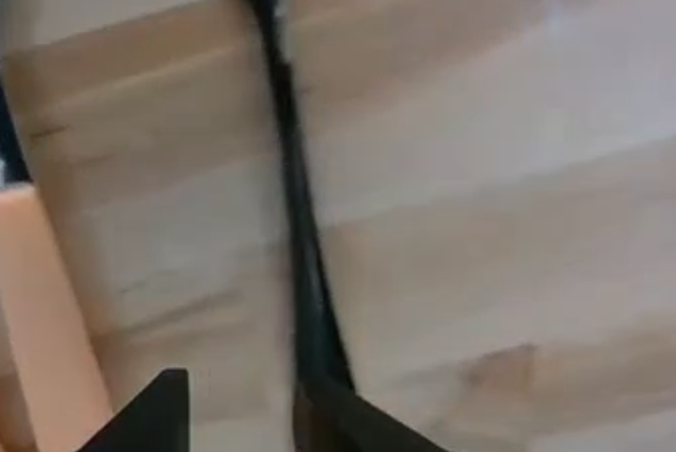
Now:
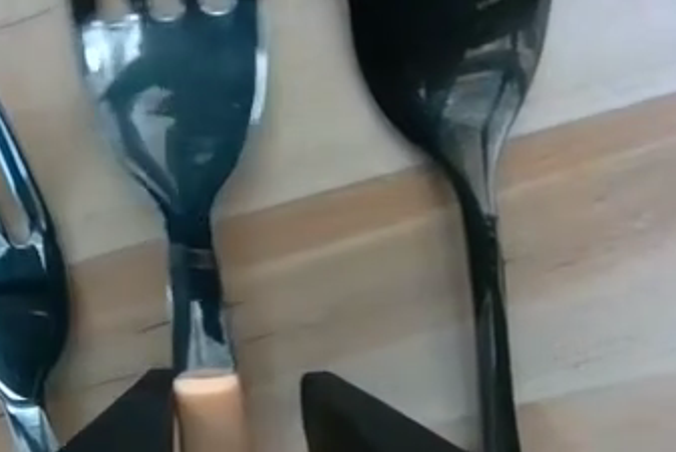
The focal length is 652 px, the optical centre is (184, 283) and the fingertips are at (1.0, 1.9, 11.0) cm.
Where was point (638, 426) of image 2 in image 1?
[419, 245]
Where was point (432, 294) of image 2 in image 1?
[241, 123]
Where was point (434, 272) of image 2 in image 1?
[242, 101]
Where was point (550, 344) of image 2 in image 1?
[343, 170]
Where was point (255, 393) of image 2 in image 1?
[81, 216]
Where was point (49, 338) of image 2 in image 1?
out of view
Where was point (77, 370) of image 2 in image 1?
out of view
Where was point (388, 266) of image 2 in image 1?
[203, 94]
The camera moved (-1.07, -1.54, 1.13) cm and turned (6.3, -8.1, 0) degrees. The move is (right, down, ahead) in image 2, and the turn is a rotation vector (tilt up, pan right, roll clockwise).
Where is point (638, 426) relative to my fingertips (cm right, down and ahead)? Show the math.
Match in image 1: (419, 245)
Lens distortion: small
With the camera's turn undone = (419, 245) rotated by (-6.3, 8.1, 0) degrees = (529, 317)
Parallax in x = 529 − 638 = -109 px
Pixels from centre = 529 − 184 = 345 px
Depth = (focal length × move right − pixels from centre × move ahead) ÷ parallax = (652 × (-1.07) − 345 × 1.13) ÷ (-109) = (-697.64 − 389.85) ÷ (-109) = -1087.49 ÷ (-109) = 10.0 cm
Right of the camera = (x − centre x) × depth ÷ focal length = (638 − 184) × 10.0 ÷ 652 = 7.0 cm
Down from the camera = (y − centre y) × depth ÷ focal length = (426 − 283) × 10.0 ÷ 652 = 2.2 cm
Offset = (right, down, depth) − fingertips = (7.0, 2.2, 10.0) − (1.0, 1.9, 11.0) = (6.0, 0.3, -1.0) cm
If I closed now, would that point be between the fingertips? no
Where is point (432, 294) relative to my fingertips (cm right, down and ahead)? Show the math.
Match in image 1: (241, 123)
Lens distortion: small
With the camera's turn undone = (241, 123) rotated by (-6.3, 8.1, 0) degrees = (334, 195)
Parallax in y = 195 − 294 = -99 px
Pixels from centre = 195 − 283 = -88 px
Depth = (focal length × move down − pixels from centre × move ahead) ÷ parallax = (652 × (-1.54) − (-88) × 1.13) ÷ (-99) = (-1004.08 − (-99.44)) ÷ (-99) = -904.64 ÷ (-99) = 9.1 cm
Right of the camera = (x − centre x) × depth ÷ focal length = (432 − 184) × 9.1 ÷ 652 = 3.5 cm
Down from the camera = (y − centre y) × depth ÷ focal length = (294 − 283) × 9.1 ÷ 652 = 0.2 cm
Offset = (right, down, depth) − fingertips = (3.5, 0.2, 9.1) − (1.0, 1.9, 11.0) = (2.5, -1.7, -1.9) cm
If I closed now, would that point be between the fingertips? no
